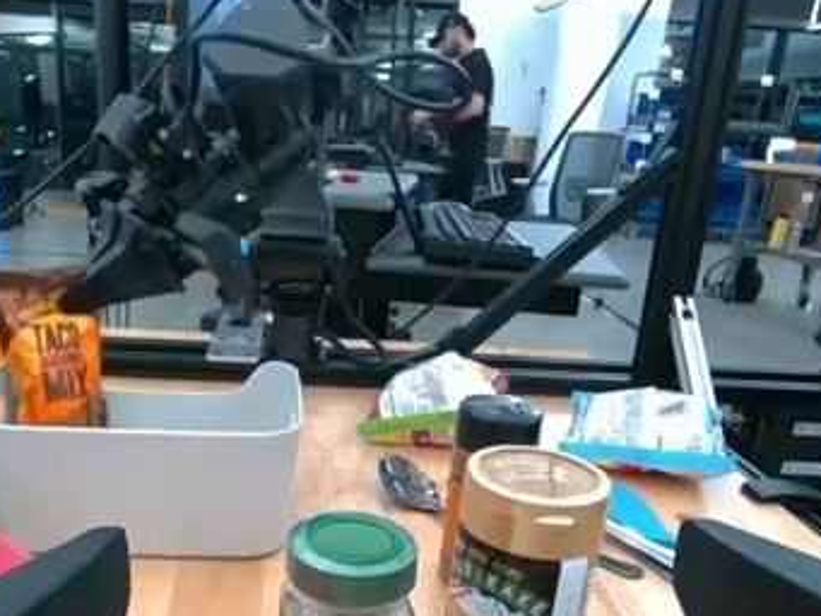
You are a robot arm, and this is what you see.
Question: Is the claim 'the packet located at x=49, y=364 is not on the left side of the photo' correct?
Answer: no

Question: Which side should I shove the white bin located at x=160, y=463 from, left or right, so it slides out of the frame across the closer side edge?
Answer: right

